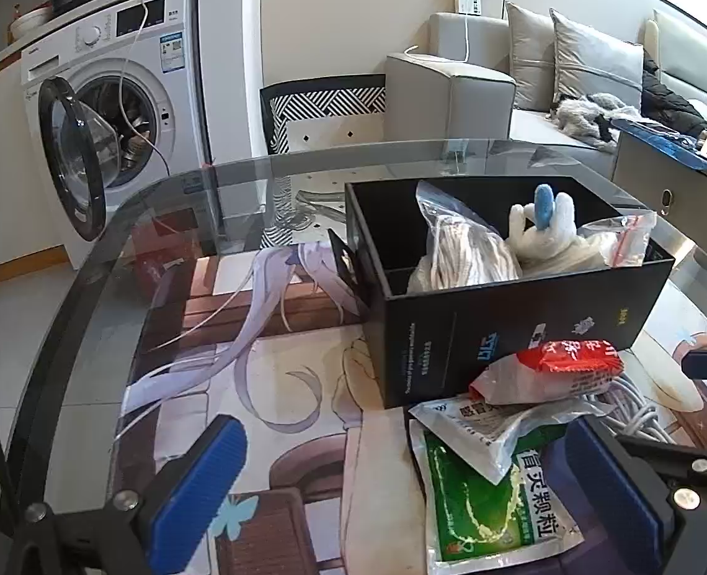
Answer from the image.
Which sits further from the lens, the surface at (x=613, y=103) or the black box at (x=509, y=323)?
the surface at (x=613, y=103)

The sofa at (x=541, y=128) — depth?
104.0 cm

If you stretched a string from the black box at (x=509, y=323) straight to the sofa at (x=541, y=128), how long would it be?
114.8 cm

Give me the direct distance from the green sachet at (x=490, y=503) to the washing machine at (x=118, y=99).
122.5 cm

In this photo, does the red packet at (x=571, y=360) lie less than 10 cm from the point the shot was taken from?
no

